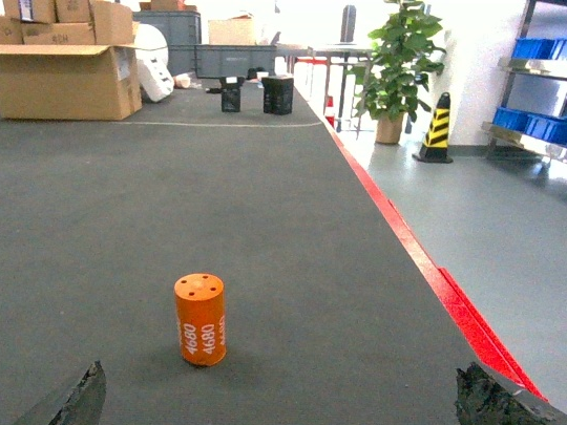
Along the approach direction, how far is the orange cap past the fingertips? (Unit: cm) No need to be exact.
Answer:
23
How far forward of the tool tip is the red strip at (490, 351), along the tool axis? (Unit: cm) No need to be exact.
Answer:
24
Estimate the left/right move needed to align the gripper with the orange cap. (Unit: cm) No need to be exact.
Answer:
left 5
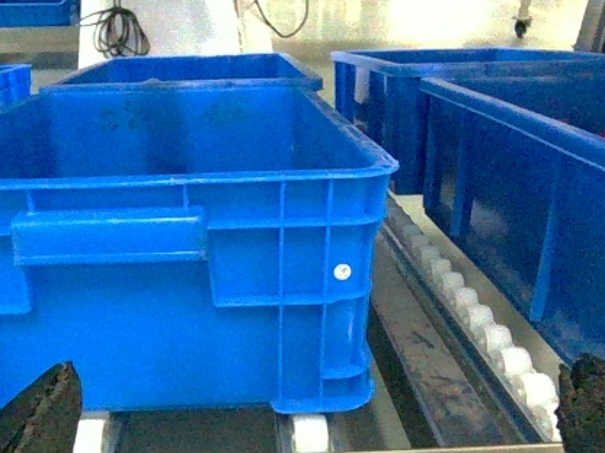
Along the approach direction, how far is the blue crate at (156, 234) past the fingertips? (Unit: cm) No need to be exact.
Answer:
20
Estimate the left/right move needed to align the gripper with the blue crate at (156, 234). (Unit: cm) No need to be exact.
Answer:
left 6
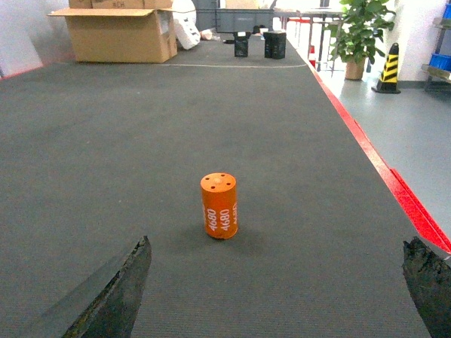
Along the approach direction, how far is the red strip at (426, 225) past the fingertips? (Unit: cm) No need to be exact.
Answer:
25
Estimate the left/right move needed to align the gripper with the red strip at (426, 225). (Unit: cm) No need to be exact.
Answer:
right 24
